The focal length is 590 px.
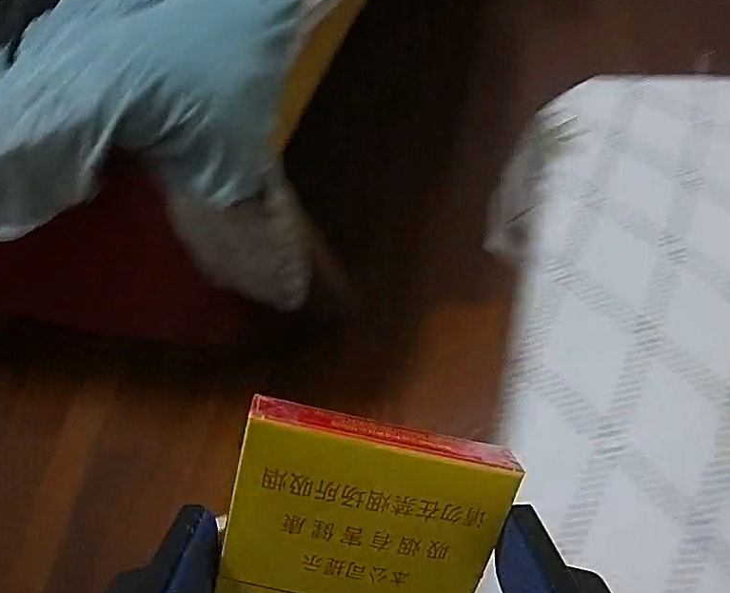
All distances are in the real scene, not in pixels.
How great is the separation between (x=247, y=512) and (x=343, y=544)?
0.062ft

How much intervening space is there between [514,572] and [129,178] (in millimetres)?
665

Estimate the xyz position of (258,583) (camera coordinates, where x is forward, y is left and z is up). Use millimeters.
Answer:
(103, 21, -55)

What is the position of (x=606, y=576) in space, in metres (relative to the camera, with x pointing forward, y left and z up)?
(0.216, -0.105, -0.117)

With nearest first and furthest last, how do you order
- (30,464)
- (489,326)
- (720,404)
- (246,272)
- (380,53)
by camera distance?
(720,404) < (246,272) < (489,326) < (30,464) < (380,53)

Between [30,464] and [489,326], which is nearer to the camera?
[489,326]

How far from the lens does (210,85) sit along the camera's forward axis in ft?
1.782

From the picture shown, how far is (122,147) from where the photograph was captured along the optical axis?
611mm

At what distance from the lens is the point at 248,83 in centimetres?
56.3

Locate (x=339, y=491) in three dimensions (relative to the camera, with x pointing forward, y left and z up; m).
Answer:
(0.103, 0.005, -0.035)

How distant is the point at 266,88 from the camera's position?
0.581 meters

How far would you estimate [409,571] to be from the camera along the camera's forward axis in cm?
10.6

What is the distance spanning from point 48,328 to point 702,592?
4.678 ft

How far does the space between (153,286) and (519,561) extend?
80.4 cm

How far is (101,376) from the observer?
1.102 m

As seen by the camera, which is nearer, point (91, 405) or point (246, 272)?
point (246, 272)

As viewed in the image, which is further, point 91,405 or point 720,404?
point 91,405

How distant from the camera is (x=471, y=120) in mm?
1145

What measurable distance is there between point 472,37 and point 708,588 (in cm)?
138.8

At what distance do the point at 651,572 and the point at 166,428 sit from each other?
885mm

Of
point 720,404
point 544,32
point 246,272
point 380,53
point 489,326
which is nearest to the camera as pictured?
point 720,404

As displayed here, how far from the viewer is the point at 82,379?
1122 mm

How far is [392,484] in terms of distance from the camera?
104 millimetres
